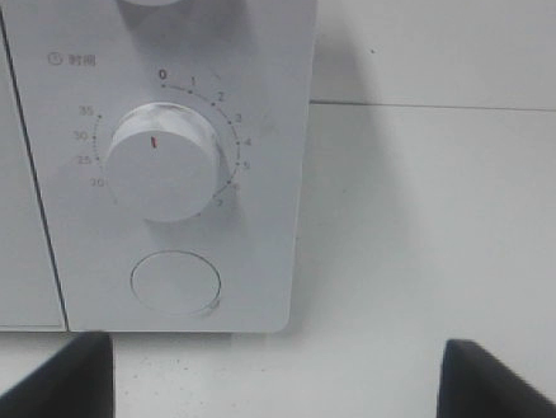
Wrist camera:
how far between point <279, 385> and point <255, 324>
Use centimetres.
2.8 cm

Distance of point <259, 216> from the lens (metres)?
0.229 m

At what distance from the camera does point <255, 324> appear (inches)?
10.3 in

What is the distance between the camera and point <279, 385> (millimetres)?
266 mm

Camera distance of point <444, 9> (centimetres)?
64.5 cm

